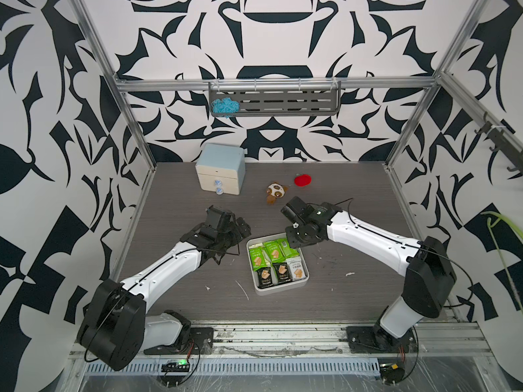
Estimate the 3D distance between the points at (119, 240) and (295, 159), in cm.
86.2
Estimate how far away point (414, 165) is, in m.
1.066
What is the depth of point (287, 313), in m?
0.809
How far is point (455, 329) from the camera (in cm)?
78.4
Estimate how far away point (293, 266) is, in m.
0.868
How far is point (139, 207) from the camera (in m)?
1.121
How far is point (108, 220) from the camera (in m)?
0.936
